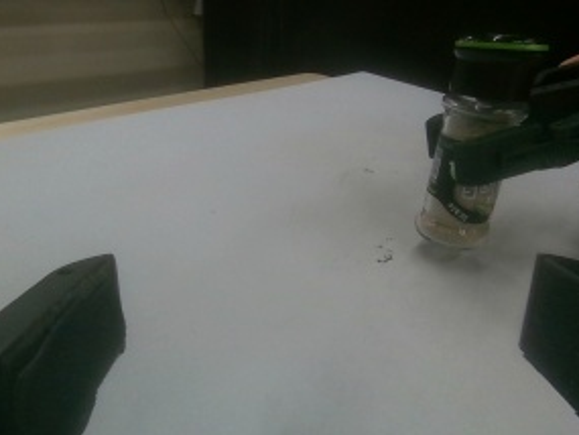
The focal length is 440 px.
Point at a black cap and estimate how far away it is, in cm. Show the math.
Location: (498, 59)
Opposite edges: (457, 61), (536, 72)
Size in pixels = √((536 - 457)² + (72 - 61)²) = 80 px
Real size ≈ 3.5 cm
Distance from the camera = focal length · real size / size in pixels = 440 · 3.5 / 80 = 19.2 cm
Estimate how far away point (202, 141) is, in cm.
39.3
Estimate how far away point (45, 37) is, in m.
1.323
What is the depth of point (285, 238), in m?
0.274
